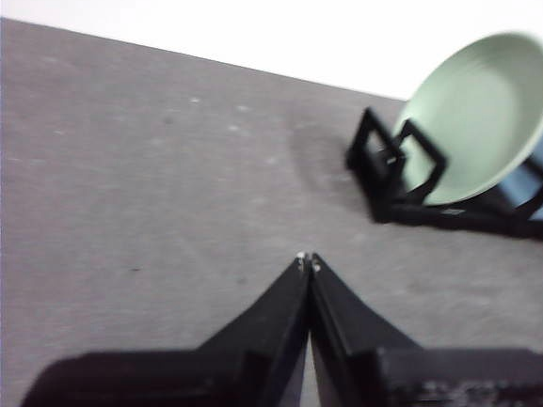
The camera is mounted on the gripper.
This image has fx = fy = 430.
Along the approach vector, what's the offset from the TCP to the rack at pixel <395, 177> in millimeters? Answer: 271 mm along the approach axis.
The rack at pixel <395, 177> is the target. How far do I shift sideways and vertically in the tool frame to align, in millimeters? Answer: It's 84 mm to the right and 68 mm down.
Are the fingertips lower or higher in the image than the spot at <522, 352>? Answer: In the image, the fingertips appear higher than the spot at <522, 352>.
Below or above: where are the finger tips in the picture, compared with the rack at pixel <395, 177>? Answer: The finger tips appear below the rack at pixel <395, 177> in the picture.
